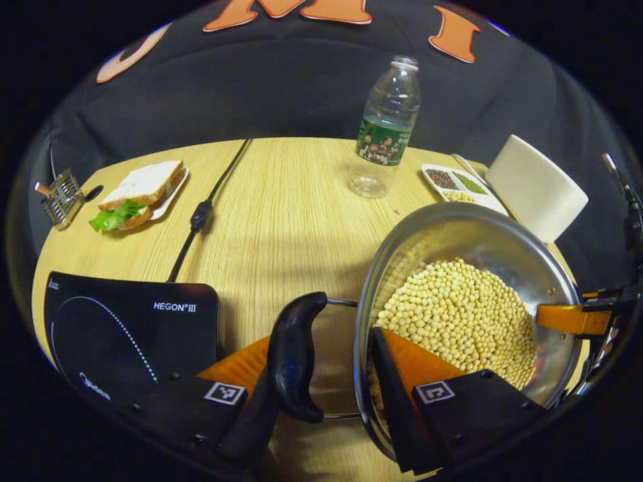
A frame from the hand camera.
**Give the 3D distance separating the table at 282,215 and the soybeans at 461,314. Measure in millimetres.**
220

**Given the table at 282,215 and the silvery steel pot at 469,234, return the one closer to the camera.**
silvery steel pot

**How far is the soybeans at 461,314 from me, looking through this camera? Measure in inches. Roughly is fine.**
6

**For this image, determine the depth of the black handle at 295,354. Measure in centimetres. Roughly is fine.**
10

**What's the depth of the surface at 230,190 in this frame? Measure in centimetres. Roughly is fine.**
26

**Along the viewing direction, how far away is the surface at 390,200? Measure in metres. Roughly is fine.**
0.28

